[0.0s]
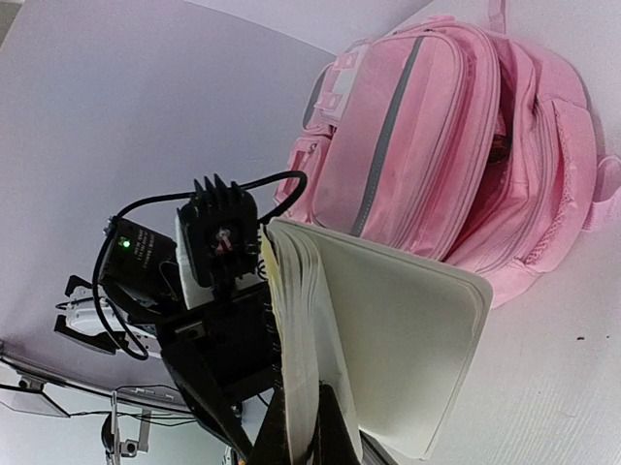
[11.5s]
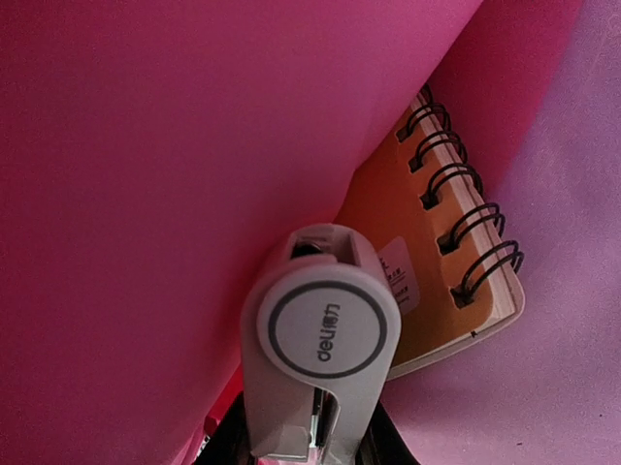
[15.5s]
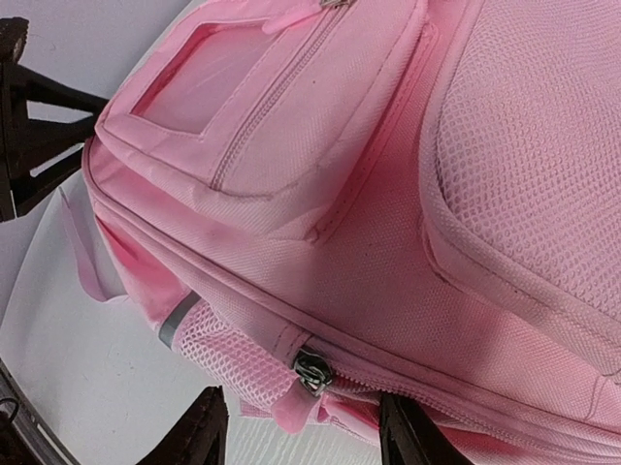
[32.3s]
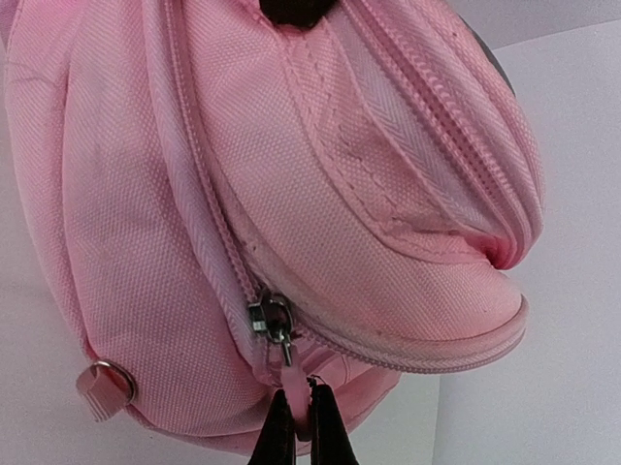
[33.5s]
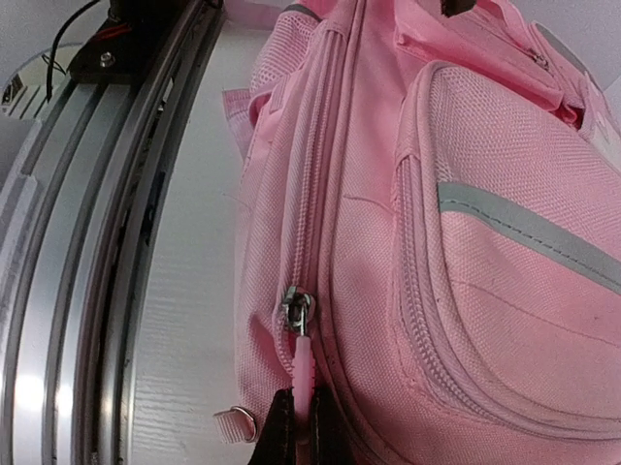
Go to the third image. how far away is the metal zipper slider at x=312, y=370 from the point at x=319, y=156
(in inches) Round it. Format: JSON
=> {"answer_in": 2}
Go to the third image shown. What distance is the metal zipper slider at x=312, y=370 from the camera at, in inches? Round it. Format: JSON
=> {"answer_in": 3}
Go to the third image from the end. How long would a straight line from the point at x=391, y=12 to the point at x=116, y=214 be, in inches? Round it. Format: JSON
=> {"answer_in": 6}
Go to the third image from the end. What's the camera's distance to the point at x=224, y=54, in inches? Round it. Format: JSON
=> {"answer_in": 5}
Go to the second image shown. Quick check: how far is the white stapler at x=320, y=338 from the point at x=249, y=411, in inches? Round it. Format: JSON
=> {"answer_in": 1}
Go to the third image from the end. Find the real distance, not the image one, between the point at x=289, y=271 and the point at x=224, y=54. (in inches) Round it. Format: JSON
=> {"answer_in": 4}
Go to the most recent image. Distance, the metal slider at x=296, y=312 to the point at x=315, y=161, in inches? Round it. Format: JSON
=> {"answer_in": 2}
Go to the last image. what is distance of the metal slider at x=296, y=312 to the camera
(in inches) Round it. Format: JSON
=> {"answer_in": 4}
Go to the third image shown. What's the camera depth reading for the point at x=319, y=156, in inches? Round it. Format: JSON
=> {"answer_in": 4}
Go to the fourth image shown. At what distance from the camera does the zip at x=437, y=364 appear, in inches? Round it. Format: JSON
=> {"answer_in": 3}
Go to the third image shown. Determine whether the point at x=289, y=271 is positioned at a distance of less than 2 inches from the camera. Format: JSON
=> {"answer": false}
